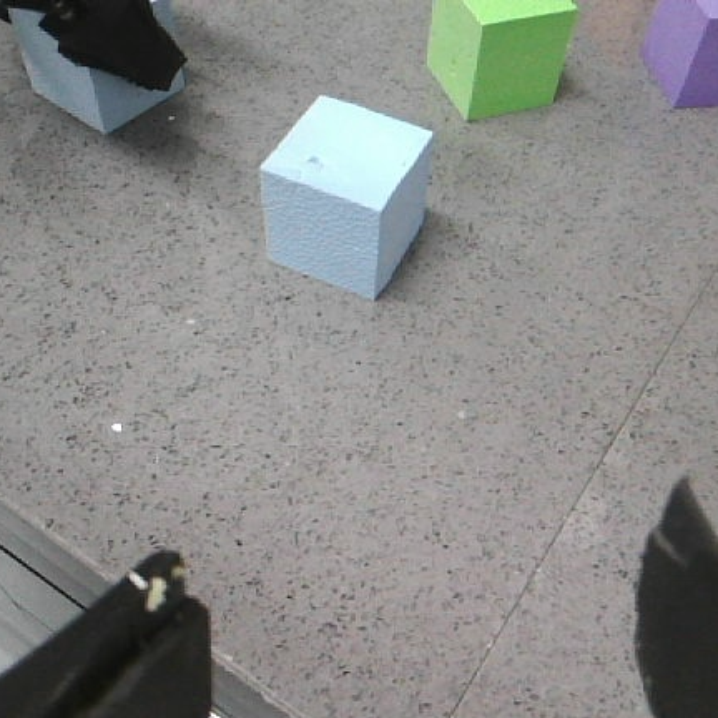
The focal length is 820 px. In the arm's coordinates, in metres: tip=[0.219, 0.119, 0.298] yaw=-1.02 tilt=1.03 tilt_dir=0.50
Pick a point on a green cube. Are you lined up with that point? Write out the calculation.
Green cube: at (496, 50)
Where the gripper would land if it went straight down: below the picture
Offset right in the picture: about 0.060 m
Offset up in the picture: about 0.379 m
Picture right, in the arm's axes = (cos(yaw), sin(yaw)) = (cos(-1.02), sin(-1.02)) = (0.523, -0.852)
Picture up, in the arm's axes = (-sin(yaw), cos(yaw)) = (0.852, 0.523)
Move = offset right * picture right + offset up * picture up = 0.060 * (0.523, -0.852) + 0.379 * (0.852, 0.523) = (0.354, 0.147) m
New position = tip + move = (0.219, 0.119) + (0.354, 0.147) = (0.573, 0.266) m
Length of the move = sqrt(0.354^2 + 0.147^2) = 0.383 m
Lined up (within 0.02 m)? 0.383 >= 0.02, so no
